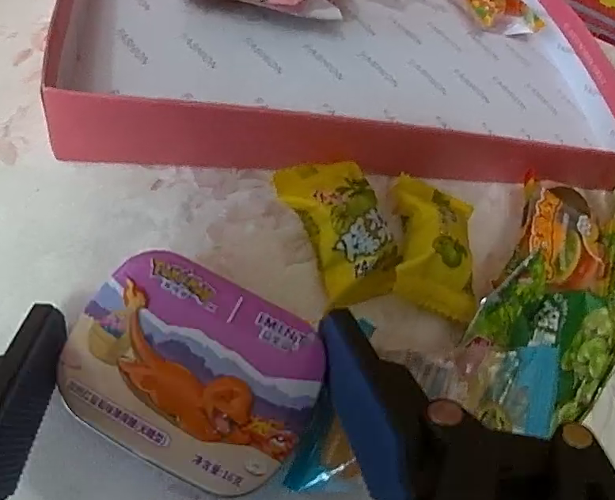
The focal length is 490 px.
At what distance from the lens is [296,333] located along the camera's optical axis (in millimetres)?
112

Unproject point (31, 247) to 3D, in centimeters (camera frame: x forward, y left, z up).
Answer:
(12.2, 7.8, -0.1)

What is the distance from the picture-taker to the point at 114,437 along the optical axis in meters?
0.096

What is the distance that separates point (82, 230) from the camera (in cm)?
13.0

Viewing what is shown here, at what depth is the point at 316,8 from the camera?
0.181 meters

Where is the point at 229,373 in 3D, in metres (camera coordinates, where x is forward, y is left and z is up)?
(0.104, 0.016, -0.027)

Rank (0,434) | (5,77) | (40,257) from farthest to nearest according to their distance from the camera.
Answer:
1. (5,77)
2. (40,257)
3. (0,434)

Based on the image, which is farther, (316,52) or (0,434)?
(316,52)

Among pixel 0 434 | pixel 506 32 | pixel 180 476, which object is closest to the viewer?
pixel 0 434

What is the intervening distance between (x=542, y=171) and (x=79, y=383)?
18.3 centimetres

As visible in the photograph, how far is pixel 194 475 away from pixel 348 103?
14.4 cm

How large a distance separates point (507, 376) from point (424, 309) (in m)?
0.042

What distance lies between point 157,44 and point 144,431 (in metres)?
0.143

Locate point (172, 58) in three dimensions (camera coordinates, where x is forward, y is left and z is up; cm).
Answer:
(16.9, 5.0, 7.3)

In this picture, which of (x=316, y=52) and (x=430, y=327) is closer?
(x=430, y=327)

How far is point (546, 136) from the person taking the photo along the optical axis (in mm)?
219

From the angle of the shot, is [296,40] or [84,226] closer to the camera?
[84,226]

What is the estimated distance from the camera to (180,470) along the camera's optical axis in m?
0.097

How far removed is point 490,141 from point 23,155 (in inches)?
6.24

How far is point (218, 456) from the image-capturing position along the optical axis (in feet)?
0.324

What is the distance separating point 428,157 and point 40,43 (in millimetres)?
155

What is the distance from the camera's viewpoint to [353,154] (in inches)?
6.07

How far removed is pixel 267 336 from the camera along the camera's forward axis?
0.109 metres
